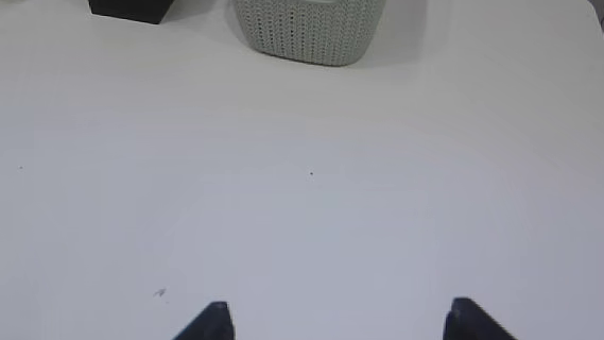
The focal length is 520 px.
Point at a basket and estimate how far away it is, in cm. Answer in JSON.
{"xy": [316, 17], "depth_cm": 46.8}
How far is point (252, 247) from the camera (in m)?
0.383
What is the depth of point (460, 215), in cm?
41.9
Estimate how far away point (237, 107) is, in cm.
47.4
